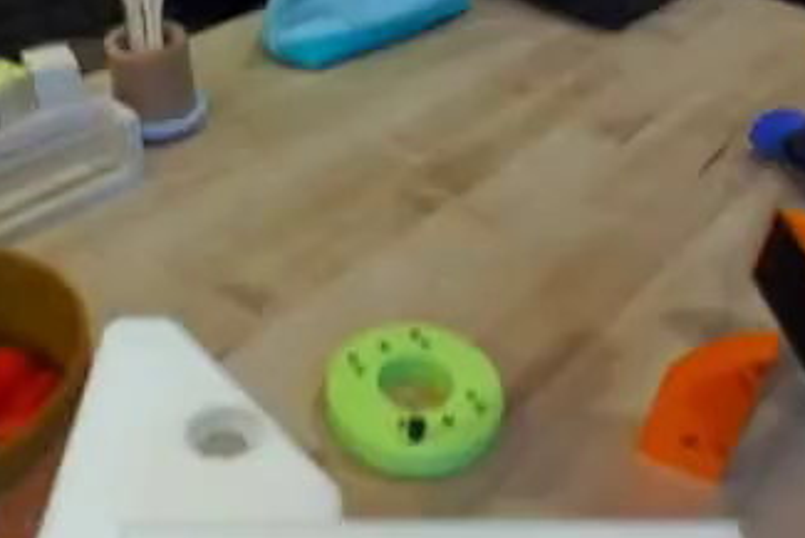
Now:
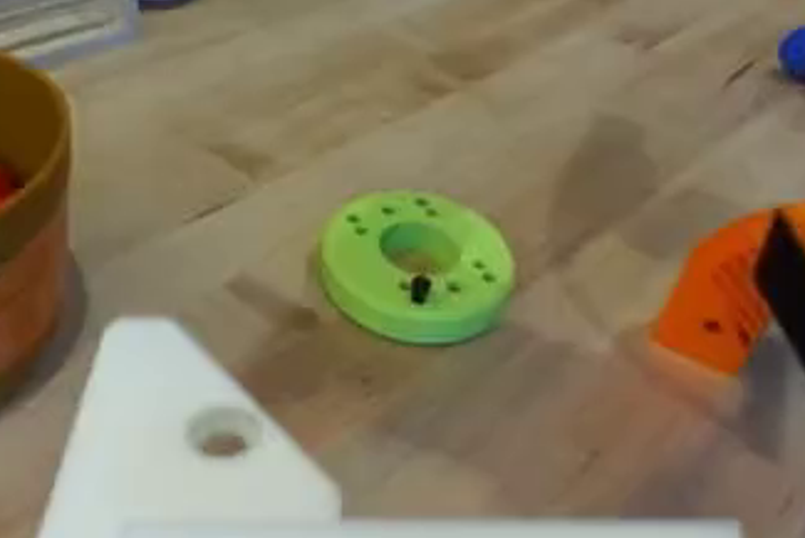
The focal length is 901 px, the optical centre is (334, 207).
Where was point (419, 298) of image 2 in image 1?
[416, 437]
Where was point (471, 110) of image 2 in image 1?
[459, 224]
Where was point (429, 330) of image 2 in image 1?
[427, 464]
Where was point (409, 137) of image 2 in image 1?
[402, 260]
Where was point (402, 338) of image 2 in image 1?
[402, 474]
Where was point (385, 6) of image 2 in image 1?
[373, 119]
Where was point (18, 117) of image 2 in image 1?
[41, 308]
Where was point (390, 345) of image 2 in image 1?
[391, 483]
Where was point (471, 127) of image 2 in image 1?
[460, 243]
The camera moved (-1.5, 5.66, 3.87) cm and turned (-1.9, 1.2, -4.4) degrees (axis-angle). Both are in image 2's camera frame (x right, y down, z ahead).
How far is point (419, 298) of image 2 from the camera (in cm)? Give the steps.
Match in image 1: (416, 437)
Lens distortion: small
Without the rotation = (416, 437) rotated by (1.9, -1.2, 4.4) degrees = (380, 410)
Shift in y = 410 − 298 = 112 px
Pixels from centre = 410 − 207 = 203 px
Depth = (focal length × move down − pixels from centre × move ahead) ÷ shift = (901 × 5.66 − 203 × 3.87) ÷ 112 = (5099.66 − 785.61) ÷ 112 = 4314.05 ÷ 112 = 38.5 cm
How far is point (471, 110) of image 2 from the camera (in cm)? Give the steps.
Match in image 1: (459, 224)
Lens distortion: small
Without the rotation = (459, 224) rotated by (1.9, -1.2, 4.4) degrees = (439, 203)
Shift in y = 203 − 110 = 93 px
Pixels from centre = 203 − 207 = -4 px
Depth = (focal length × move down − pixels from centre × move ahead) ÷ shift = (901 × 5.66 − (-4) × 3.87) ÷ 93 = (5099.66 − (-15.48)) ÷ 93 = 5115.14 ÷ 93 = 55.0 cm
